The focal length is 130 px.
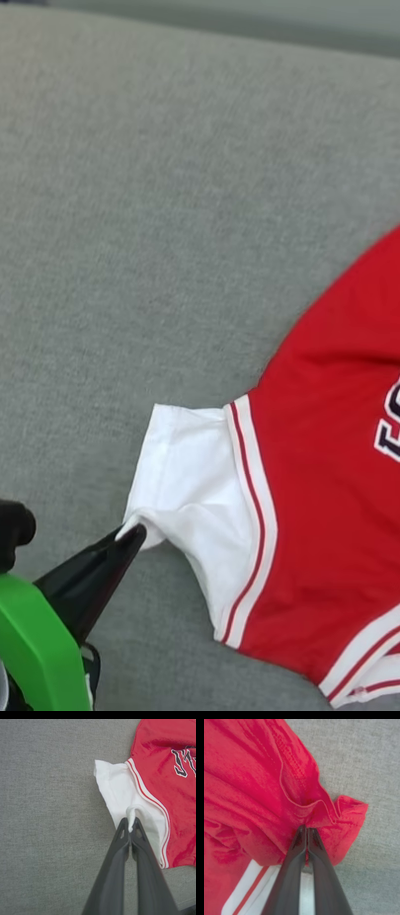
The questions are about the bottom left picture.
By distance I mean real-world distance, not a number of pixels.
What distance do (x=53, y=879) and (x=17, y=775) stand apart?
123 millimetres

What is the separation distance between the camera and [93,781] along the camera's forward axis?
181 millimetres

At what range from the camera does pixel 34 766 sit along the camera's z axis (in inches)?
6.90

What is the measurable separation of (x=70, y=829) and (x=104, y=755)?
0.118 metres

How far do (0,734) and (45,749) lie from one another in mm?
56

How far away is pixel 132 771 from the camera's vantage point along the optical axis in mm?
176

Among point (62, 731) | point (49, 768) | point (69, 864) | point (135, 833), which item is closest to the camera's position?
point (135, 833)

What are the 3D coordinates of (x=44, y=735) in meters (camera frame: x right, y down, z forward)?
(-0.073, -0.112, 0.191)

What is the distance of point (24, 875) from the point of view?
147mm

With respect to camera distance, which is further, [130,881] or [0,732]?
[0,732]

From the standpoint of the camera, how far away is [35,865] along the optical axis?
0.149m

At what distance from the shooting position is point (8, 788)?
0.536ft

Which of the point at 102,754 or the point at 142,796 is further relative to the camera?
the point at 102,754

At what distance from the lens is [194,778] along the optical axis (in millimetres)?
204

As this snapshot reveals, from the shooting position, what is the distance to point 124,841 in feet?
0.253

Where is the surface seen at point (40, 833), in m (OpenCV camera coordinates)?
(-0.061, 0.018, 0.156)

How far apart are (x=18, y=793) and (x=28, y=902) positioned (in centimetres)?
11.4

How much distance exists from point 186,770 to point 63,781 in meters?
0.202

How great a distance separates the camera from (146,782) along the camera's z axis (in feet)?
0.593

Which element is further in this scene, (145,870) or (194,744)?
(194,744)

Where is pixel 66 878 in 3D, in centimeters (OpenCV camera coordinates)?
(-3.3, 6.5, 15.1)

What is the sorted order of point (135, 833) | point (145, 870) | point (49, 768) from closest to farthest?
point (145, 870), point (135, 833), point (49, 768)

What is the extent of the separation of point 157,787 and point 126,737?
0.342 feet
